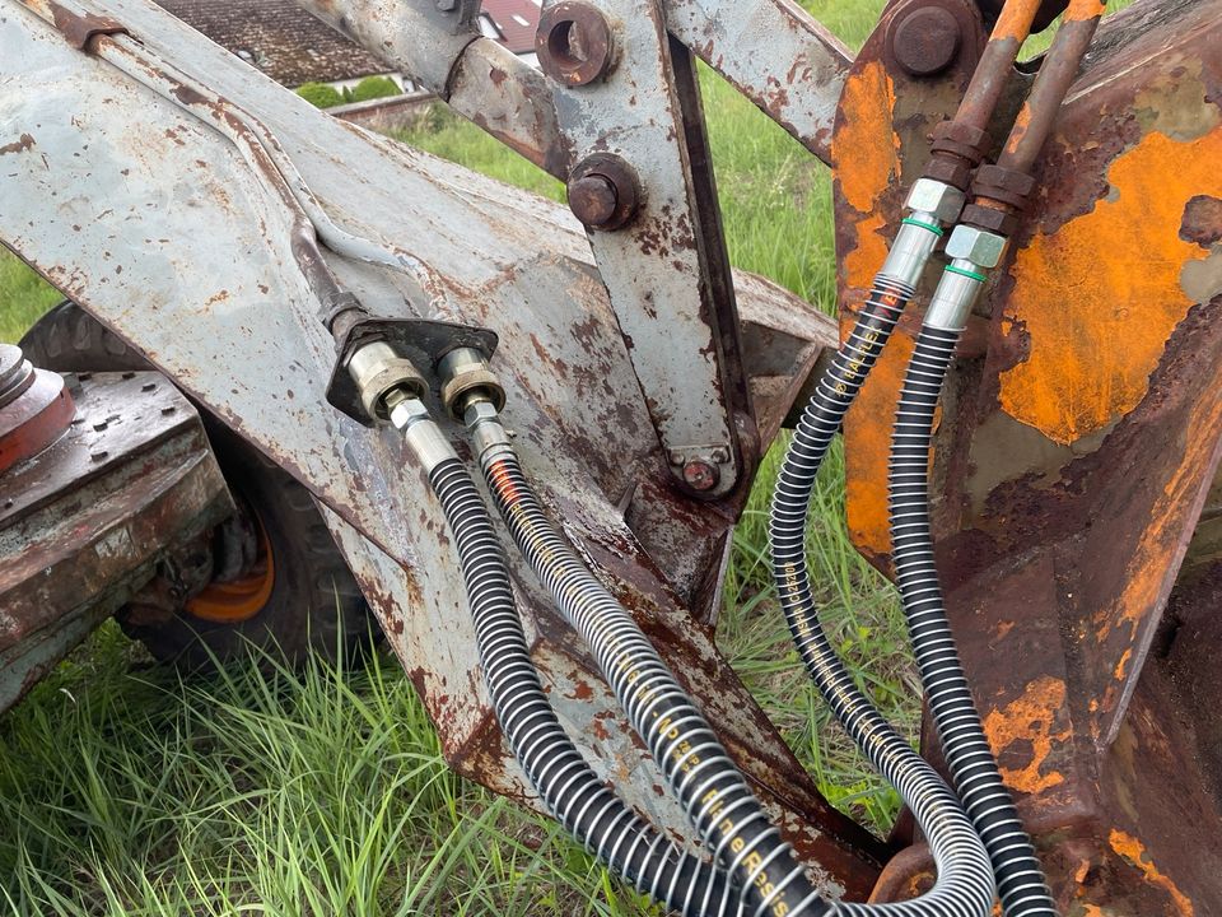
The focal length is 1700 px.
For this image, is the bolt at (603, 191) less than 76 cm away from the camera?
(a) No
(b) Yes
a

